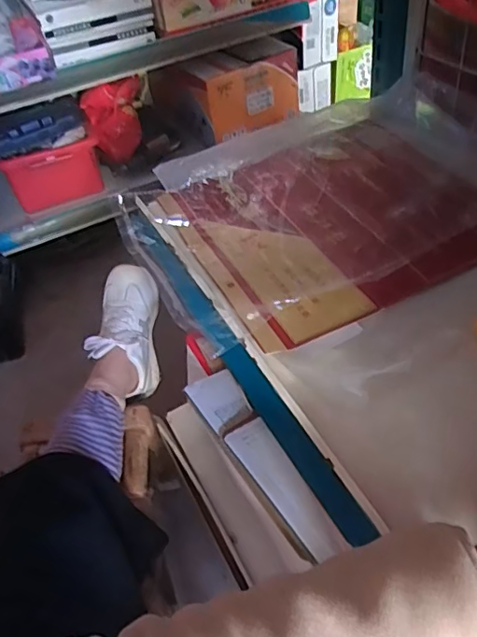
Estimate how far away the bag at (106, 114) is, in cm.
133.5
